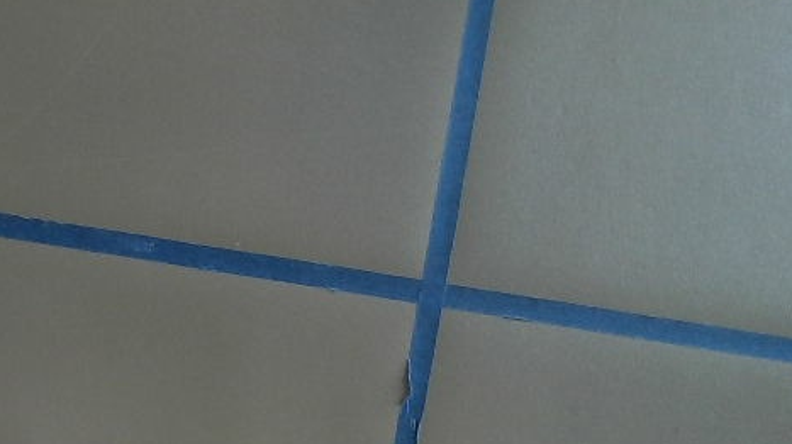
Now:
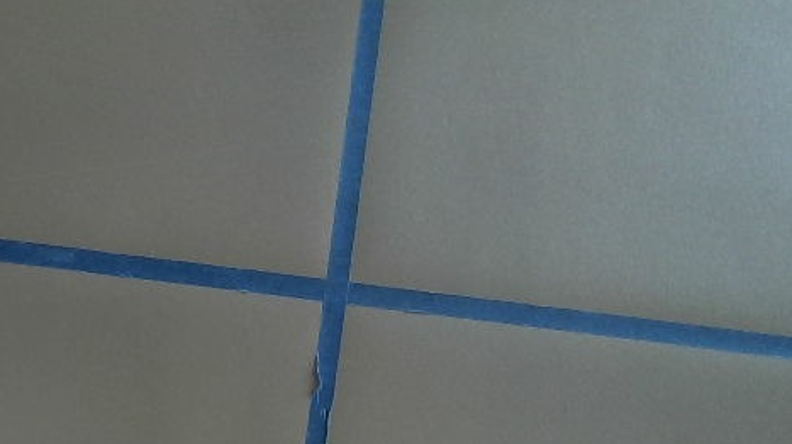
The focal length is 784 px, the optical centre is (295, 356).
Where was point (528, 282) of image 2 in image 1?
[642, 290]
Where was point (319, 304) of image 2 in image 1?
[413, 306]
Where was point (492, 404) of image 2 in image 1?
[597, 421]
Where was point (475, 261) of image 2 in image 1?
[585, 266]
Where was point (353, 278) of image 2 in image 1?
[451, 280]
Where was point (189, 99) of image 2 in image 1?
[282, 81]
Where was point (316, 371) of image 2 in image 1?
[407, 378]
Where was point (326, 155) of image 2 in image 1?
[427, 145]
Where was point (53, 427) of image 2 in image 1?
[126, 426]
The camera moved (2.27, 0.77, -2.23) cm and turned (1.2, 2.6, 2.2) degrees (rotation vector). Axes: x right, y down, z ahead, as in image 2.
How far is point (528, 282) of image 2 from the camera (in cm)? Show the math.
In image 1: (642, 290)
Lens distortion: small
With the camera's turn undone = (642, 290) rotated by (-1.2, -2.6, -2.2) degrees = (597, 295)
Shift in x = 597 − 528 = 69 px
Pixels from centre = 597 − 295 = 302 px
Depth = (focal length × move right − pixels from centre × move ahead) / shift = (784 × 2.27 − 302 × (-2.23)) / 69 = (1779.68 − (-673.46)) / 69 = 2453.14 / 69 = 35.6 cm
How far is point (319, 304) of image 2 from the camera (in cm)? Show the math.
In image 1: (413, 306)
Lens distortion: small
With the camera's turn undone = (413, 306) rotated by (-1.2, -2.6, -2.2) degrees = (375, 319)
Shift in x = 375 − 319 = 56 px
Pixels from centre = 375 − 295 = 80 px
Depth = (focal length × move right − pixels from centre × move ahead) / shift = (784 × 2.27 − 80 × (-2.23)) / 56 = (1779.68 − (-178.4)) / 56 = 1958.08 / 56 = 35.0 cm
